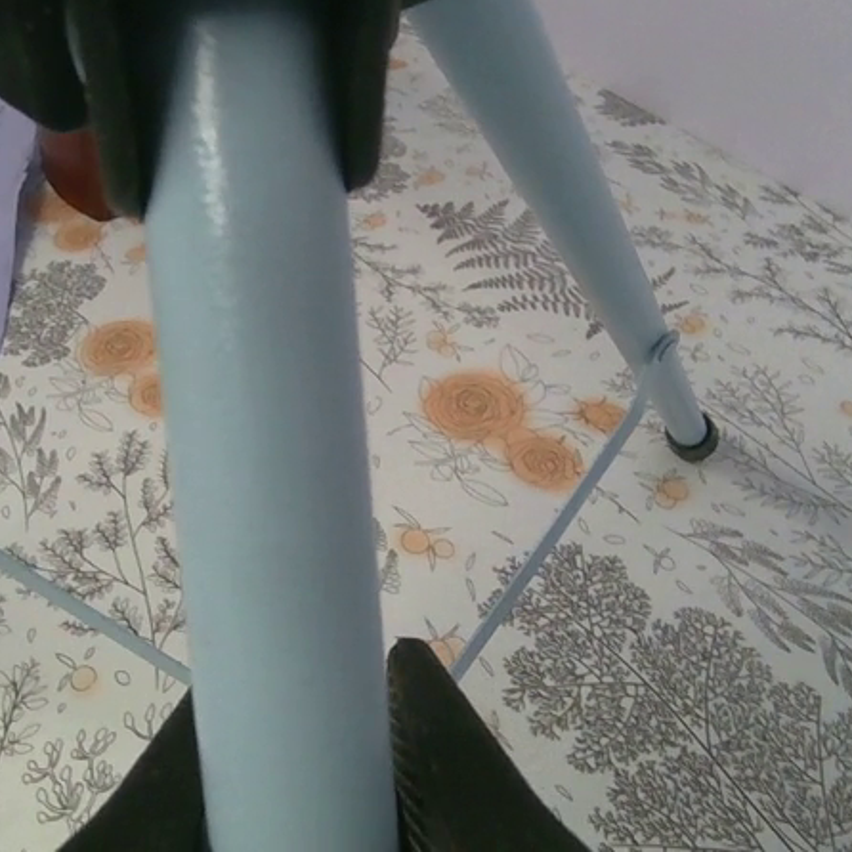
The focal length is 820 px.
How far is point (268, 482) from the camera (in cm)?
6.0
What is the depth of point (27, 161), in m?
0.527
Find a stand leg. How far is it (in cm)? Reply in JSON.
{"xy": [249, 203], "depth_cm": 5.8}
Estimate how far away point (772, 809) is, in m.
0.243
